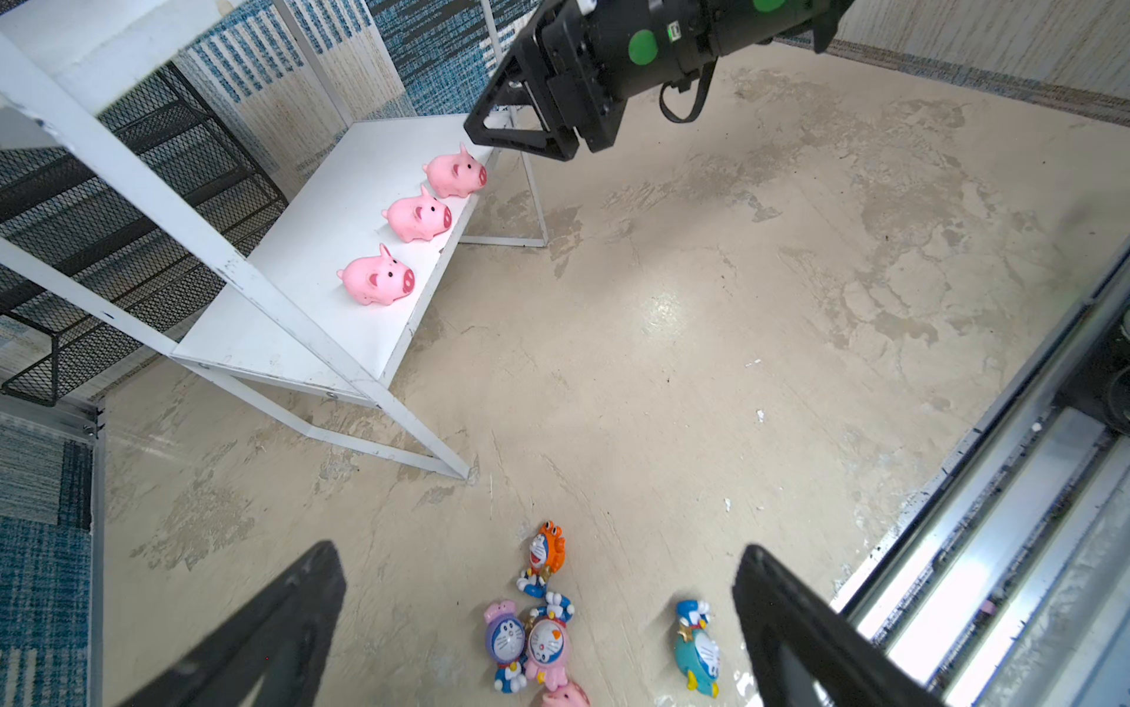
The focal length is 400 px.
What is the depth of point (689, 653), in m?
0.257
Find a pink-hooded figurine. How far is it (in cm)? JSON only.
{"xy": [548, 646], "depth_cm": 27.5}
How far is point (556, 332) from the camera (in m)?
0.442
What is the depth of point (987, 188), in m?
0.417
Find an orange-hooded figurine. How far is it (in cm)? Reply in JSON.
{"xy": [546, 551], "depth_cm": 30.5}
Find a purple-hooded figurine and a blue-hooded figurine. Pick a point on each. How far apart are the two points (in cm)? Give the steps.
Purple-hooded figurine: pixel (507, 640), depth: about 28.3 cm
Blue-hooded figurine: pixel (699, 648), depth: about 25.8 cm
Gap in the image plane: about 12.8 cm
Depth gap = 28.3 - 25.8 = 2.5 cm
Straight-line distance = sqrt(gap in the image plane^2 + depth gap^2) = sqrt(12.8^2 + 2.5^2) = 13.0 cm
